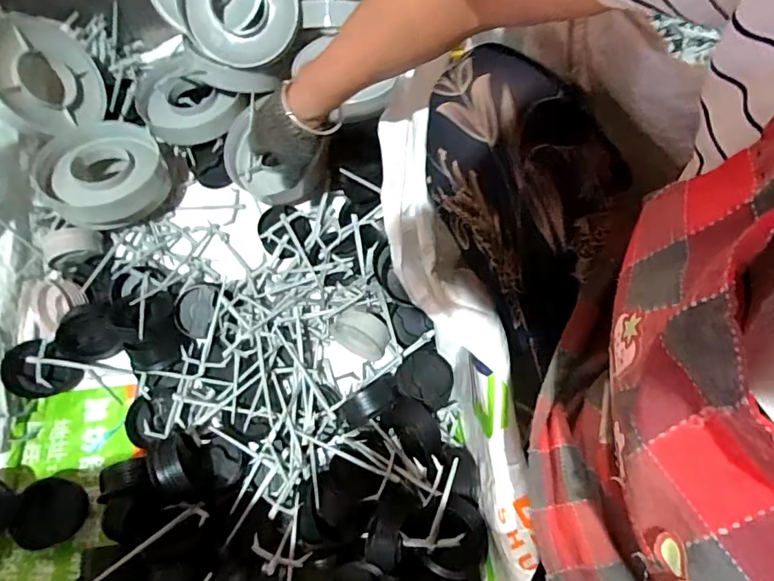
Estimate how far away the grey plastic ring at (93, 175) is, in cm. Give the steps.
Edge pixels: (31, 178), (172, 178)
Actual span ≈ 19.6 cm
Span in pixels = 172 - 31 = 141 px
Focal length ≈ 480 px
Distance = focal length × actual span / span in pixels = 480 × 19.6 / 141 = 66.7 cm
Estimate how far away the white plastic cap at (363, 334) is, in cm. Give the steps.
Edge pixels: (334, 319), (387, 345)
Actual span ≈ 7.6 cm
Span in pixels = √((387 - 334)² + (345 - 319)²) = 59 px
Distance = focal length × actual span / span in pixels = 480 × 7.6 / 59 = 61.8 cm
